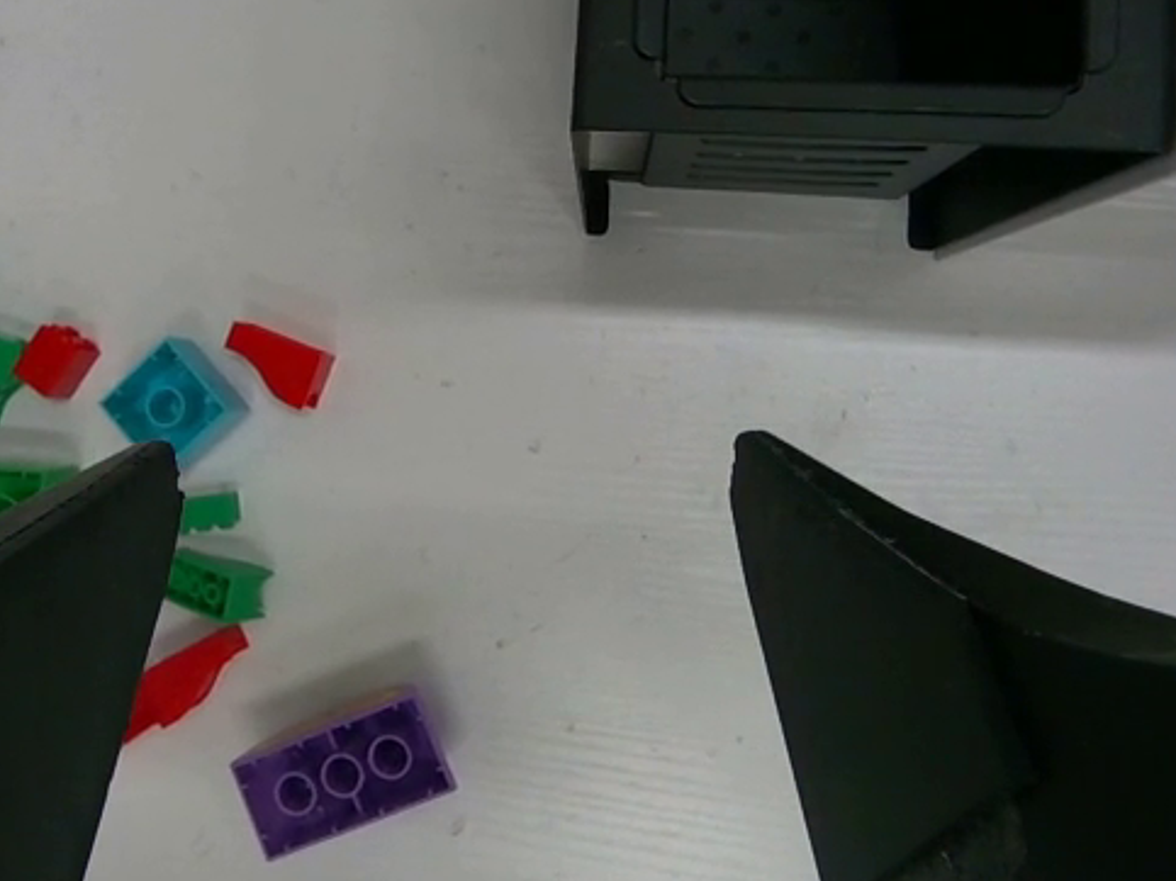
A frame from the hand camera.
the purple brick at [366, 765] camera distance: 29 cm
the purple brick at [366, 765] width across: 3 cm
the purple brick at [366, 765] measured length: 6 cm
